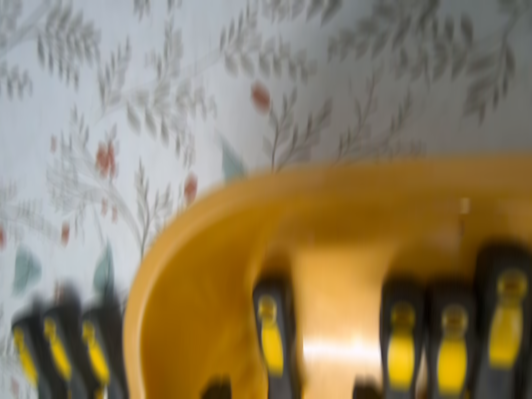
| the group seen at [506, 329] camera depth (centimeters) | 10.1 |
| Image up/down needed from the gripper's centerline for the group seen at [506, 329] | up |
